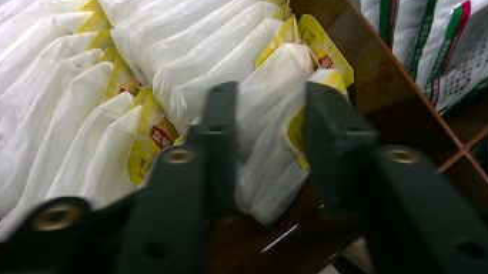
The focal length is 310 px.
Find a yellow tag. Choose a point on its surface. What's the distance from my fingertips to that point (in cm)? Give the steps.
Where the fingertips would meet: at (277, 122), depth ≈ 11.2 cm
Yellow tag: at (316, 39), depth ≈ 11.7 cm
Ahead = object depth − fingertip depth = 11.7 − 11.2 = 0.5 cm
Right of the fingertips ≈ 1.5 cm
Down from the fingertips ≈ -3.1 cm
Straight-line distance = √(ahead² + right² + down²) = √(0.5² + 1.5² + (-3.1)²) = 3.5 cm
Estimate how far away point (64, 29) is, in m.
0.099
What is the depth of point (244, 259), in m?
0.110
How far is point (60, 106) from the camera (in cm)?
9.3
